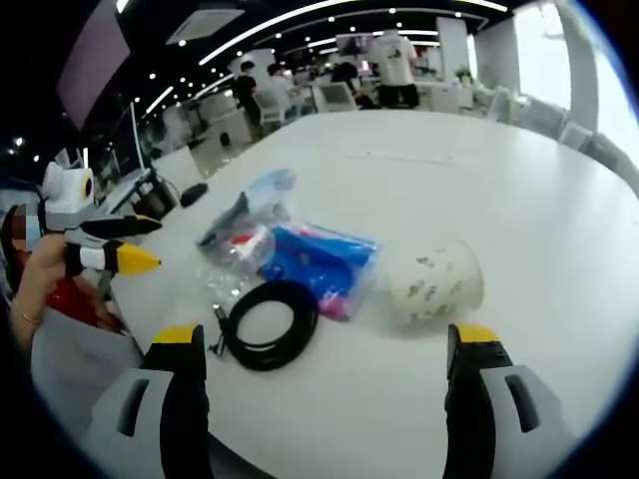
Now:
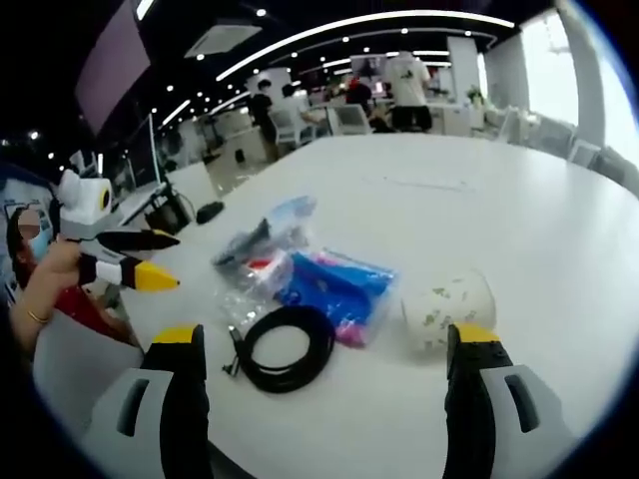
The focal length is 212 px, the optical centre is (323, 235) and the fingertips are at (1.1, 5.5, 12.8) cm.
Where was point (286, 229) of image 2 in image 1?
[266, 203]
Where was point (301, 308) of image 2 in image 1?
[284, 283]
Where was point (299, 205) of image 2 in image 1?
[278, 178]
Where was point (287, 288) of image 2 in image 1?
[269, 263]
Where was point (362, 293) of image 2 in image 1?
[345, 265]
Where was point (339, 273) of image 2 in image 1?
[322, 246]
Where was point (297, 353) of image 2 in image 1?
[281, 329]
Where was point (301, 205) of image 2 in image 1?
[280, 178]
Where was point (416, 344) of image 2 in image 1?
[402, 317]
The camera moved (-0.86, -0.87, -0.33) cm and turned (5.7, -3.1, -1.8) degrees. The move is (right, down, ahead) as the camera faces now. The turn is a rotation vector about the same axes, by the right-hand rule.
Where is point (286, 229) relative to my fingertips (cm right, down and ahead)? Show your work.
Same point in image 1: (266, 203)
Lens distortion: small
Without the rotation = (266, 203) rotated by (-5.7, 3.1, 1.8) degrees = (279, 223)
Shift in x = 279 − 286 = -7 px, too small to triangulate
Estimated depth ≈ 26.3 cm
Right of the camera = (x − centre x) × depth / focal length = (286 − 323) × 26.3 / 212 = -4.6 cm
Down from the camera = (y − centre y) × depth / focal length = (229 − 235) × 26.3 / 212 = -0.7 cm
Offset = (right, down, depth) − fingertips = (-4.6, -0.7, 26.3) − (1.1, 5.5, 12.8) = (-5.7, -6.2, 13.5) cm
Between the fingers? no
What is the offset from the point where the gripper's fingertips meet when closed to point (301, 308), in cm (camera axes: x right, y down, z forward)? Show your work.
Same point in image 1: (284, 283)
Lens distortion: small
Without the rotation = (284, 283) rotated by (-5.7, 3.1, 1.8) degrees = (293, 304)
Shift in x = 293 − 301 = -8 px, too small to triangulate
Estimated depth ≈ 23.9 cm
Right of the camera ≈ -2.7 cm
Down from the camera ≈ 8.7 cm
Offset = (right, down, depth) − fingertips = (-2.7, 8.7, 23.9) − (1.1, 5.5, 12.8) = (-3.8, 3.2, 11.1) cm
Between the fingers? no
